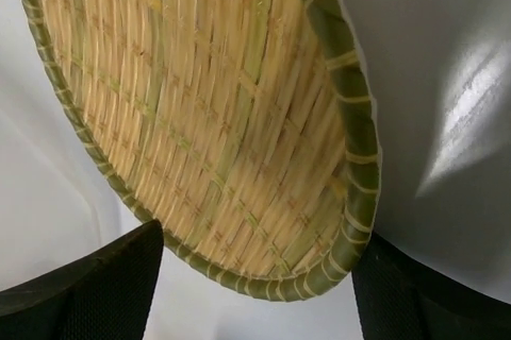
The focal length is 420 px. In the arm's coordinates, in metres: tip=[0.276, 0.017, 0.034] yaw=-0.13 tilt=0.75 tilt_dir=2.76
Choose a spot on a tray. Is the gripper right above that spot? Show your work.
Tray: pixel (198, 105)
Going straight down, the gripper lands at: (275, 213)
Offset right in the image: about -0.043 m
Offset up in the image: about 0.028 m
Image right, in the arm's axes = (cos(yaw), sin(yaw)) = (cos(-0.13), sin(-0.13)) = (0.992, -0.130)
Image up, in the arm's axes = (-sin(yaw), cos(yaw)) = (0.130, 0.992)
Move = offset right * image right + offset up * image up = -0.043 * (0.992, -0.130) + 0.028 * (0.130, 0.992) = (-0.039, 0.033) m
New position = tip + move = (0.276, 0.017) + (-0.039, 0.033) = (0.237, 0.050) m
Length of the move = sqrt((-0.039)^2 + 0.033^2) = 0.051 m
Lined up (within 0.02 m)? 0.051 >= 0.02, so no
